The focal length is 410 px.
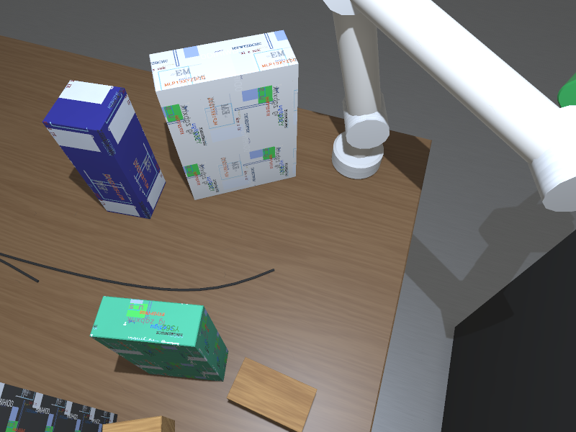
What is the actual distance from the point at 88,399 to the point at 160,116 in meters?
0.448

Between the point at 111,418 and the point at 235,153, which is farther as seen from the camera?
the point at 235,153

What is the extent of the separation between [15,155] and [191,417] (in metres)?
0.504

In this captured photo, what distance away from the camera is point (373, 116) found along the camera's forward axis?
21.29 inches

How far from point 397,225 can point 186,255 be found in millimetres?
303

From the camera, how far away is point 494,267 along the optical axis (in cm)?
142.8

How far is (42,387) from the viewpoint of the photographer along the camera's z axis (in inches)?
19.28

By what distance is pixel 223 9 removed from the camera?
85.79 inches

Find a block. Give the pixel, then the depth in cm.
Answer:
[272,395], 45.5 cm

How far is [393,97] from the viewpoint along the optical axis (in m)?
1.847

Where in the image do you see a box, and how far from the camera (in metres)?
[107, 147], 0.468 metres

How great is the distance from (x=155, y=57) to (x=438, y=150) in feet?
4.743

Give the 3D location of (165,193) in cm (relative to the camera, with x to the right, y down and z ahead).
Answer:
(-18.6, -3.5, 63.0)

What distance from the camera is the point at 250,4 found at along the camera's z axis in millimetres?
2201

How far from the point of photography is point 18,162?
66.1cm

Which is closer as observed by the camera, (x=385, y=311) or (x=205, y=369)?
(x=205, y=369)

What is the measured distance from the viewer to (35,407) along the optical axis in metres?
0.320

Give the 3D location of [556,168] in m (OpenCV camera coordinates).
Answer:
(0.205, -0.037, 0.316)

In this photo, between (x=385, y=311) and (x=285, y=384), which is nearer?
(x=285, y=384)
